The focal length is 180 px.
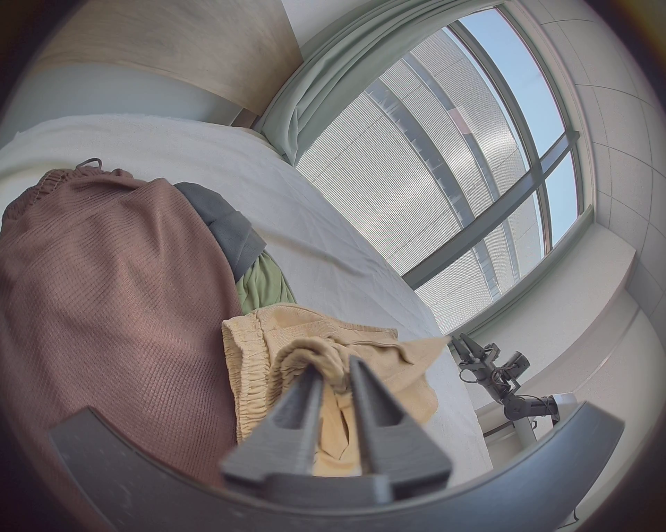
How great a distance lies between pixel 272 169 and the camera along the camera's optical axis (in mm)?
610

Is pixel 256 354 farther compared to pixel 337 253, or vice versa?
pixel 337 253

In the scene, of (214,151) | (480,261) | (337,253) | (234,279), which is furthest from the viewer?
(480,261)

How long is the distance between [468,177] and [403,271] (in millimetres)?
911

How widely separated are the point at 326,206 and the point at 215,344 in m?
0.875

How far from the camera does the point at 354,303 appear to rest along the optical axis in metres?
0.433

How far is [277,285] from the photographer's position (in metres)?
0.223

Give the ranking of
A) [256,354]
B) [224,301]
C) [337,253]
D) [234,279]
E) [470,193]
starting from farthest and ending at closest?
1. [470,193]
2. [337,253]
3. [234,279]
4. [224,301]
5. [256,354]

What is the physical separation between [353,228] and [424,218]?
56.1 cm

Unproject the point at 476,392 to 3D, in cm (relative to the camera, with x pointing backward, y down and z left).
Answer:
(-126.4, 129.0, -146.2)

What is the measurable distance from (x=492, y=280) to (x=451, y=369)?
3.843ft

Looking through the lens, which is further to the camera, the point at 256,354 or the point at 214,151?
the point at 214,151

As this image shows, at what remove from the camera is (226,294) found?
0.512ft

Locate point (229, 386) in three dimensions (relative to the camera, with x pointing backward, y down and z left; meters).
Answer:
(-0.119, 0.100, 0.086)

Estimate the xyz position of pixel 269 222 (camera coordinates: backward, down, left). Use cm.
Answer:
(-36.2, -9.3, 13.5)

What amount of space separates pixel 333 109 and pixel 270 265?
981 millimetres

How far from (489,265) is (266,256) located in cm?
190.2

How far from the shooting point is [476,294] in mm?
1507

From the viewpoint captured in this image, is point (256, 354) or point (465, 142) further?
point (465, 142)

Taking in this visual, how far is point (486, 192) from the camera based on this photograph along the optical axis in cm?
109.3

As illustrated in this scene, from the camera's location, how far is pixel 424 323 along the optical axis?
37.72 inches

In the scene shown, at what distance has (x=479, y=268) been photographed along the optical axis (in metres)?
1.362

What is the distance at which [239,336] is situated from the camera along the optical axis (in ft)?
0.437
